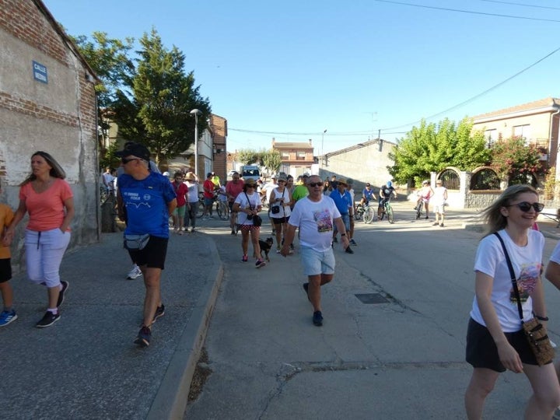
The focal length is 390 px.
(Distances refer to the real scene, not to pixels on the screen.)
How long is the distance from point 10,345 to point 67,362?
0.70m

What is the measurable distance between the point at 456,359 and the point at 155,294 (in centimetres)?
295

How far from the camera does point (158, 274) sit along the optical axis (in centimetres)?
367

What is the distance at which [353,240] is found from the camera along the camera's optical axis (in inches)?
410

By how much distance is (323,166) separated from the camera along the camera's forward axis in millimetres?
41281

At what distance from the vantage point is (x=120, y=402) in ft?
8.70

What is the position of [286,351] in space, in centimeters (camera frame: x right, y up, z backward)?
(7, -143, -390)

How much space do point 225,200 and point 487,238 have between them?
14013mm

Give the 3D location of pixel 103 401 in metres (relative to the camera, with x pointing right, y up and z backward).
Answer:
(-1.21, -1.32, -2.66)

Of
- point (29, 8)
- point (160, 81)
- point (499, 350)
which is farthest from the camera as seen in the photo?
point (160, 81)

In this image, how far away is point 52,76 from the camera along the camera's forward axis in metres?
6.90

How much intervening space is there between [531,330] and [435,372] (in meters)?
1.49

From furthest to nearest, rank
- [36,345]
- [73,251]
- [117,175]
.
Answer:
[73,251] → [117,175] → [36,345]

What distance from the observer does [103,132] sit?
29.5 m

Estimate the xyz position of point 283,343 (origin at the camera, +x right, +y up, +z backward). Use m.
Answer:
(0.04, -1.41, -4.11)

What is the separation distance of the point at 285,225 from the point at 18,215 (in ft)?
19.9

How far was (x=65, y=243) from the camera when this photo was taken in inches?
160

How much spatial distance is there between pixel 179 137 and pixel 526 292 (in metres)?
29.2

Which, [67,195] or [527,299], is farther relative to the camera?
[67,195]

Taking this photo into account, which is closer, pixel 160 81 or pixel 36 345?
pixel 36 345

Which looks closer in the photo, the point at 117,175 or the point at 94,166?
the point at 117,175

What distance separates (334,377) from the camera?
11.1 feet

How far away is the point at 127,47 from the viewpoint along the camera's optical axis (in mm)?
29516
